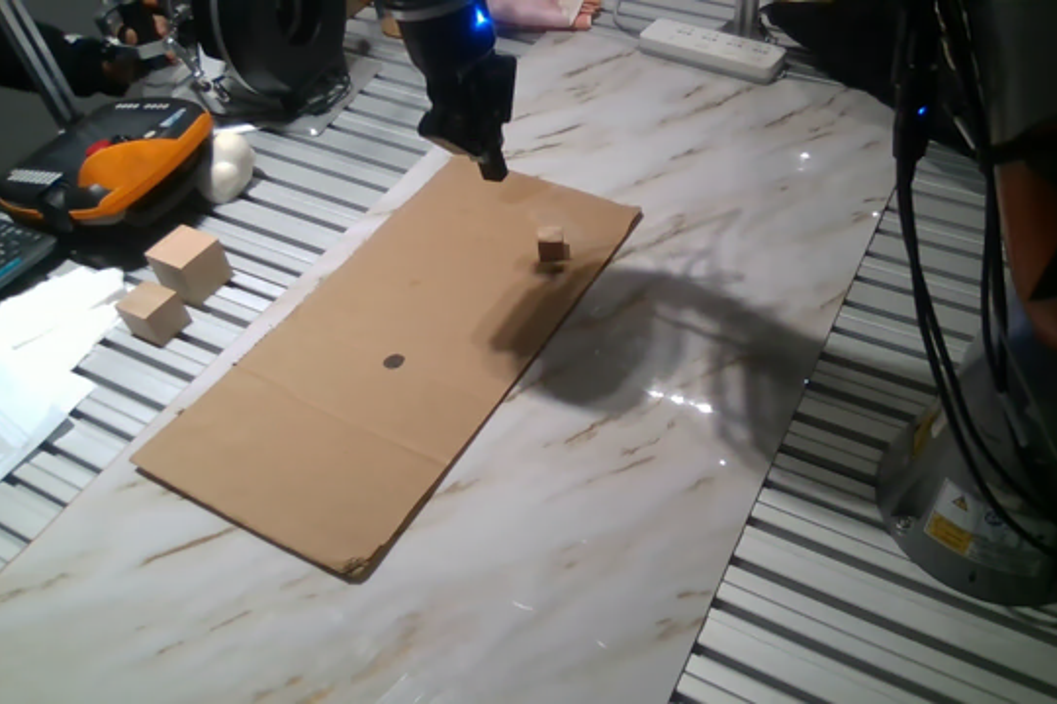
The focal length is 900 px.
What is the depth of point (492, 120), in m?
0.806
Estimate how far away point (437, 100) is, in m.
0.750
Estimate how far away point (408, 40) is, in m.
0.727
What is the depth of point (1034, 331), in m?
0.534
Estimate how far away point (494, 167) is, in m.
0.824
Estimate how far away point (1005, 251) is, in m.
0.527
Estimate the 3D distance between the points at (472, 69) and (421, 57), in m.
0.052
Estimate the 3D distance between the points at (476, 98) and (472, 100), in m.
0.005
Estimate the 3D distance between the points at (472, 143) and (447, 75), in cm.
6.5
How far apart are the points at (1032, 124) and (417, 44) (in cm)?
46.5
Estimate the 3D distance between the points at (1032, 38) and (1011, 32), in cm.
1.3
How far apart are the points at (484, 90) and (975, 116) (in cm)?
42.2
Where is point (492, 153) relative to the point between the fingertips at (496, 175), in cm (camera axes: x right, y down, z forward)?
0.0, -1.4, -3.0
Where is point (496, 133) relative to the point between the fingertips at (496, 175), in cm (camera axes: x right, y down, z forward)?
0.4, -3.1, -3.2
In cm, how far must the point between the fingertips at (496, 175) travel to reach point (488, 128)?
4.7
